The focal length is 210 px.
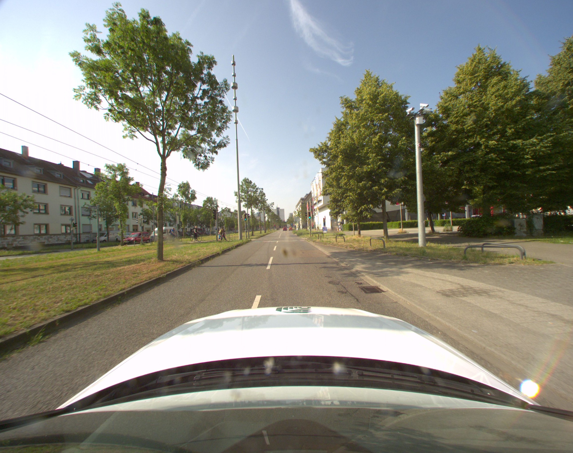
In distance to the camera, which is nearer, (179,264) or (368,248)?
(179,264)

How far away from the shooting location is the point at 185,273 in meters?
7.30

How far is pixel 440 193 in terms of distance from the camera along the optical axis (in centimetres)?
1659

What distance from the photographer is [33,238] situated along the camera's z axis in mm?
31443

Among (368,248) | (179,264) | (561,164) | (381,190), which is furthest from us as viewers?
(561,164)

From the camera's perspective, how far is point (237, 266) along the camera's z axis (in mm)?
8329

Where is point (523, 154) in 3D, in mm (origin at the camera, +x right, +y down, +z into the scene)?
(13401, -3986, 12344)

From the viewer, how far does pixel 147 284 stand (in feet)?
18.6

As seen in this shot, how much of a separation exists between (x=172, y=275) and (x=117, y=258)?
23.3 ft

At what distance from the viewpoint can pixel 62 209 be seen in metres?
36.3

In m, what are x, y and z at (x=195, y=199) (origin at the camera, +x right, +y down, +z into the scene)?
(-15.96, -4.30, 36.08)

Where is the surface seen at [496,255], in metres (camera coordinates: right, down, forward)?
(7.35, 1.06, 7.66)

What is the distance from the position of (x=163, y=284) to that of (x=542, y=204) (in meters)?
21.0

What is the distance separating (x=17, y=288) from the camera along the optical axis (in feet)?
17.8

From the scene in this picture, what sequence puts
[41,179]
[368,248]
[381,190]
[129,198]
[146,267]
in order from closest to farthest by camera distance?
[146,267]
[368,248]
[381,190]
[129,198]
[41,179]

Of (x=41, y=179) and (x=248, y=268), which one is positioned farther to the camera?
(x=41, y=179)

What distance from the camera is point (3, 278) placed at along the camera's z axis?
23.6ft

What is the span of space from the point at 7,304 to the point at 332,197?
1706cm

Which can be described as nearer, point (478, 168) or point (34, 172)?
point (478, 168)

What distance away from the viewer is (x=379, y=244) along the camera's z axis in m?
13.0

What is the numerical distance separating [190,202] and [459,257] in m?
37.2

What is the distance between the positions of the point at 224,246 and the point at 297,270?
8.87 meters

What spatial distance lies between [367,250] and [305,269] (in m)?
5.00
